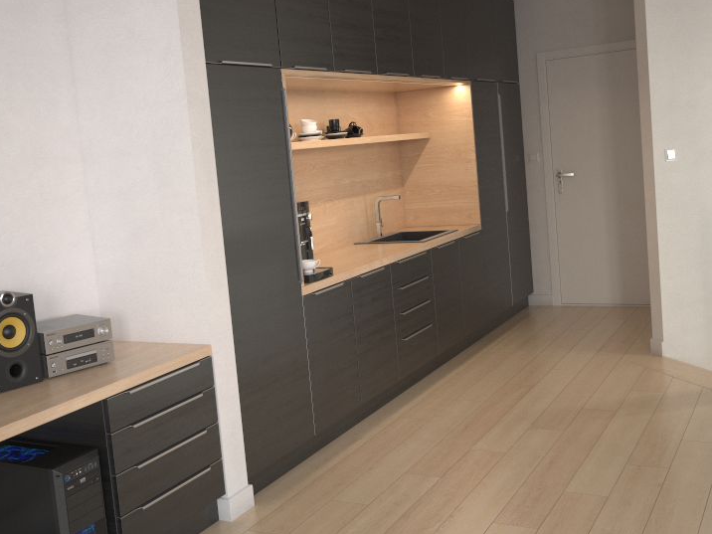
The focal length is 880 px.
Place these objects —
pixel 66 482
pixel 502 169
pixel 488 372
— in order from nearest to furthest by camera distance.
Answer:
pixel 66 482 < pixel 488 372 < pixel 502 169

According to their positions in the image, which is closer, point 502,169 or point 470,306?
point 470,306

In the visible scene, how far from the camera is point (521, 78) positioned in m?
7.46

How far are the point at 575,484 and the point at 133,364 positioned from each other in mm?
1911

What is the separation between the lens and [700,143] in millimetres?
5663

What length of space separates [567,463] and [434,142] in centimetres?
314

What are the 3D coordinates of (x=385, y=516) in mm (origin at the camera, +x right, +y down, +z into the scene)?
(117, 1011, 3631)

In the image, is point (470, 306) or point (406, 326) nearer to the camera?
point (406, 326)

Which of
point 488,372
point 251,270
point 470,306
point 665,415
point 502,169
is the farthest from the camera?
point 502,169

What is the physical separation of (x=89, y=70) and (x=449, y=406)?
8.84ft

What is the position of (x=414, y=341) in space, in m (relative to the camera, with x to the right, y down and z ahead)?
(0.35, 0.45, 5.43)

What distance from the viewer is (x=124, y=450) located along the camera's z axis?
10.3ft

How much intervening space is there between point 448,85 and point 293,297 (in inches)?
108

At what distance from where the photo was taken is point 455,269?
6071 millimetres

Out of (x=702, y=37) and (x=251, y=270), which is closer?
(x=251, y=270)

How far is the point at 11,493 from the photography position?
3020 millimetres

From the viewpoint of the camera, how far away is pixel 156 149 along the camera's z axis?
11.7 feet

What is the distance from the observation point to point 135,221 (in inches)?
145

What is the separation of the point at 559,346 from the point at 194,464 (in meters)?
3.40

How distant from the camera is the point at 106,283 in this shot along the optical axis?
3813 millimetres

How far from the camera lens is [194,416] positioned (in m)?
3.50

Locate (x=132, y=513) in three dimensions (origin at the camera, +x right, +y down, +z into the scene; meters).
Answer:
(-0.81, 0.89, 3.18)

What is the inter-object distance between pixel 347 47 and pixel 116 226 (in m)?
1.71
